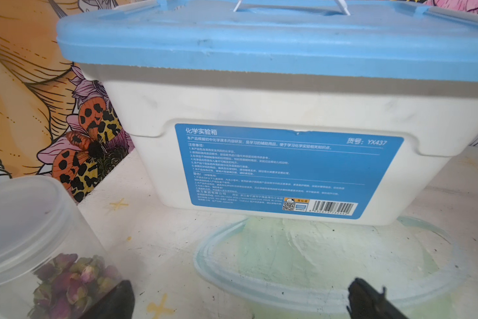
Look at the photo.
Going by the picture from the wrist, should the gripper shift up or shift down to point at the white storage box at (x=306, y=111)?
up
Fingertips to the blue label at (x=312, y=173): how far? Use metres. Digits only.
0.122
Exercise: find the lateral displacement from the fingertips to the white storage box. Use metres. Digits only. Count left as positive.
-0.043
Range to the white storage box? Use metres. Digits only.
0.151
